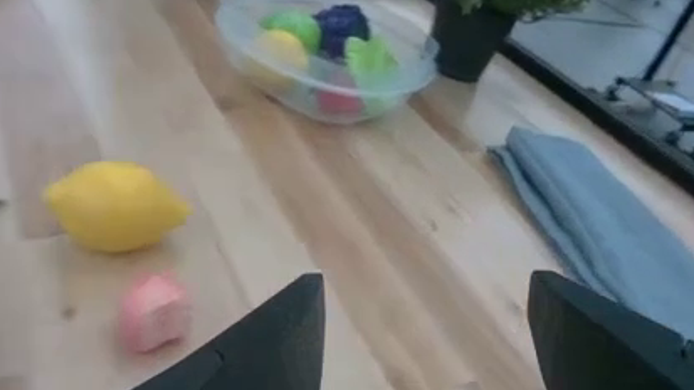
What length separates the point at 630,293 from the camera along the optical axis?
13.13 inches

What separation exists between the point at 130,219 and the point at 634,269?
30.7 cm

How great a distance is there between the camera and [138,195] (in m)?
0.257

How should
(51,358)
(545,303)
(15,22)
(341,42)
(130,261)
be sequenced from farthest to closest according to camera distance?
(341,42), (15,22), (130,261), (51,358), (545,303)

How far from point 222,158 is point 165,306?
0.485ft

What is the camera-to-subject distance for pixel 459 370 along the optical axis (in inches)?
10.57

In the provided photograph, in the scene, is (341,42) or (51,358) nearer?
(51,358)

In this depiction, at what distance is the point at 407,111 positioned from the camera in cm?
48.3

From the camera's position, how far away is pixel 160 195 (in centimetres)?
26.7

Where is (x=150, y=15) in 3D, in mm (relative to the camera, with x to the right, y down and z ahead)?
(-175, -160, 498)

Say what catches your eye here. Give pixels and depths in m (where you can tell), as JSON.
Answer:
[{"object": "lemon", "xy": [116, 207], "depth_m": 0.253}, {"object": "tupperware", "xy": [325, 47]}]

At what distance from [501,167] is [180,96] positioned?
255 millimetres

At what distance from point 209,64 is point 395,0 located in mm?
373

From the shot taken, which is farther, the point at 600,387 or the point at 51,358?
the point at 51,358

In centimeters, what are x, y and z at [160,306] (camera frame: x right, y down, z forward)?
(-7.5, 4.5, 22.6)

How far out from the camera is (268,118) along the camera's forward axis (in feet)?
1.346

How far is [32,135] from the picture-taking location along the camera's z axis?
0.328 m

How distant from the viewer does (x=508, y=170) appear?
42.8 cm
